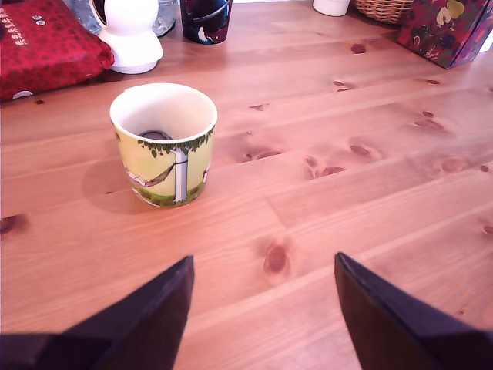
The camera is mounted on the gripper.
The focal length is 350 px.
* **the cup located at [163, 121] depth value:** 0.32 metres.
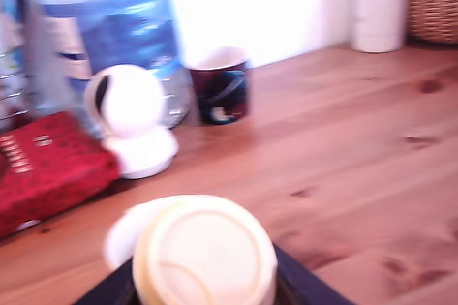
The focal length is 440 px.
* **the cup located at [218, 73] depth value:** 0.52 metres.
